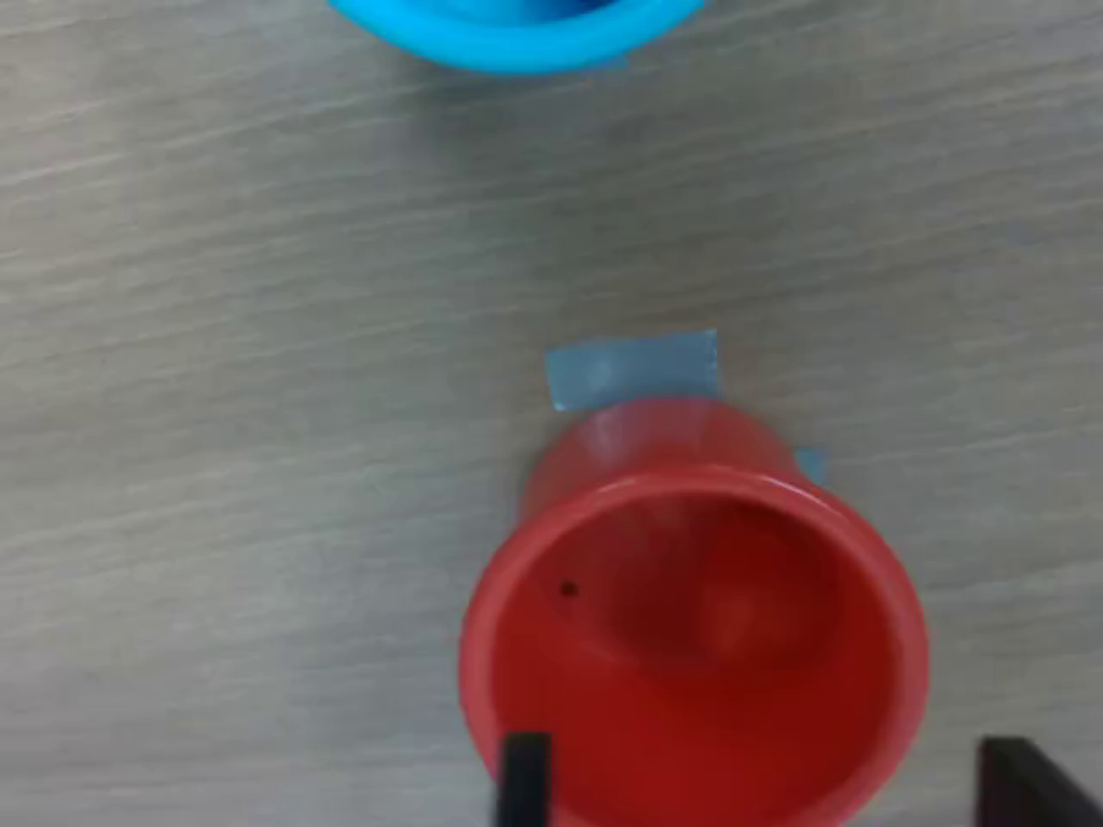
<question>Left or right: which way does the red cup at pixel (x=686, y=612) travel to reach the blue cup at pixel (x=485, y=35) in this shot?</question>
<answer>left</answer>
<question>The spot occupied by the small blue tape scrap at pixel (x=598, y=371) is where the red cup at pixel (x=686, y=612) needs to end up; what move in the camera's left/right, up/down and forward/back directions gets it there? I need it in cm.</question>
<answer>left by 2.4 centimeters, up by 6.4 centimeters, back by 1.2 centimeters</answer>
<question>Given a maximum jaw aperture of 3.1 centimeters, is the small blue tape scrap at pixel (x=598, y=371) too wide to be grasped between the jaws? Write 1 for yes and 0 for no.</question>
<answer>0</answer>
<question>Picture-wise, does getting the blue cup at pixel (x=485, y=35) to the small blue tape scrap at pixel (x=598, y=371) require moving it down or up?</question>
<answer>down</answer>
